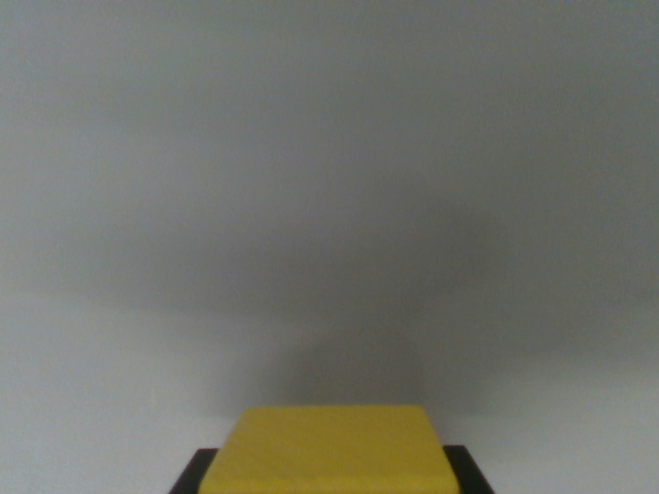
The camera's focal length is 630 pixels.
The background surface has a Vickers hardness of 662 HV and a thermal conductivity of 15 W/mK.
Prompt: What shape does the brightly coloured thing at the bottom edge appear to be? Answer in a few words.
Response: A trapezoid, narrower at the top

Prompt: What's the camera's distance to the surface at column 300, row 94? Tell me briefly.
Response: Approximately 0.161 metres.

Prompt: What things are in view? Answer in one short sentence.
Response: A yellow block-like piece with dark parts on either side is in front of a plain grey surface.

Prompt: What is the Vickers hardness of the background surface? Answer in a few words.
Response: 662 HV

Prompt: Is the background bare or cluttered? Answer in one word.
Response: Bare

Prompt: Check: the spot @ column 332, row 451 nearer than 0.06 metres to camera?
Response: no

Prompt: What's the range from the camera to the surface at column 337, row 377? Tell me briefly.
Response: It's about 0.166 metres away.

